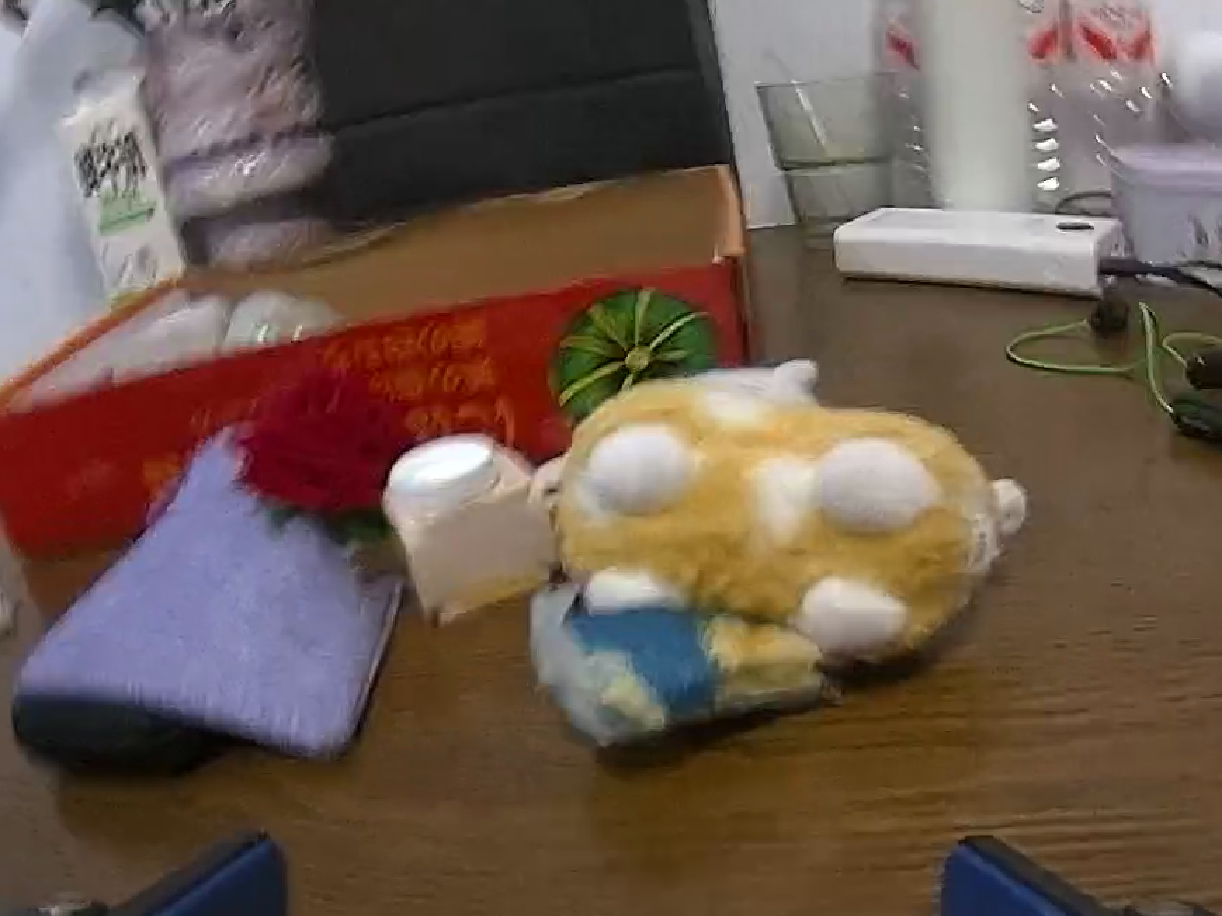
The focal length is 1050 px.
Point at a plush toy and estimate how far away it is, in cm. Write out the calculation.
Position in the image: (738, 498)
Endpoints: (564, 462), (999, 548)
Size in pixels = √((999 - 564)² + (548 - 462)²) = 443 px
Real size ≈ 10.0 cm
Distance = focal length × real size / size in pixels = 1050 × 10.0 / 443 = 23.7 cm
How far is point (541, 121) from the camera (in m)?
0.60
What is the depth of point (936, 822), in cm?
20.1
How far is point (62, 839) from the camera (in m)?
0.24
